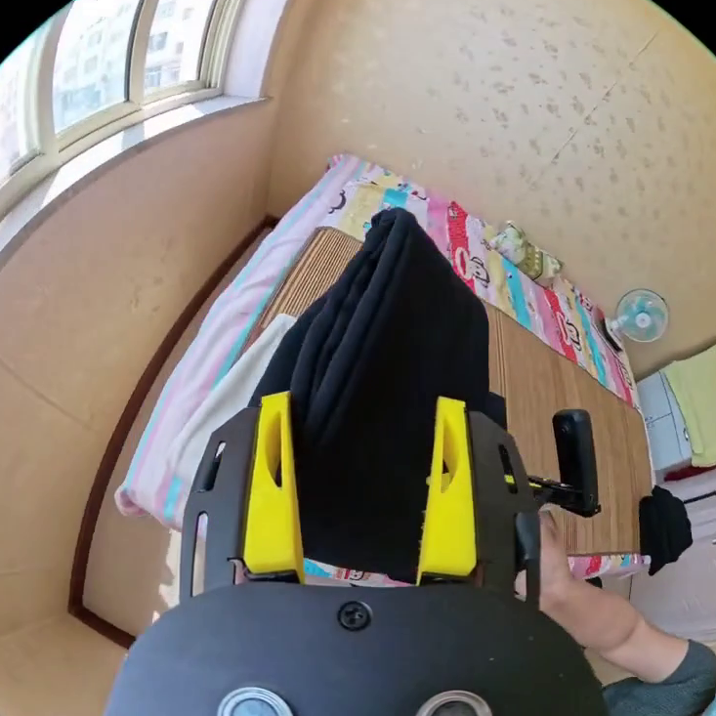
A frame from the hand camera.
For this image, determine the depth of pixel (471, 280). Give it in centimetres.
From where the picture was taken, pixel (471, 280) is about 109 centimetres away.
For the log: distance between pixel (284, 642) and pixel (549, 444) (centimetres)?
The distance separating pixel (284, 642) and pixel (549, 444) is roughly 106 centimetres.
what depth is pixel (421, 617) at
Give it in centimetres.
From the viewpoint of this photo, pixel (421, 617) is 4 centimetres away.
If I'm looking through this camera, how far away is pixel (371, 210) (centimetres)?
Pixel (371, 210) appears at a camera distance of 111 centimetres.
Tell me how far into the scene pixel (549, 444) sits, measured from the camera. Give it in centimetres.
From the viewpoint of this photo, pixel (549, 444) is 80 centimetres away.
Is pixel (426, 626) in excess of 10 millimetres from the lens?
Yes
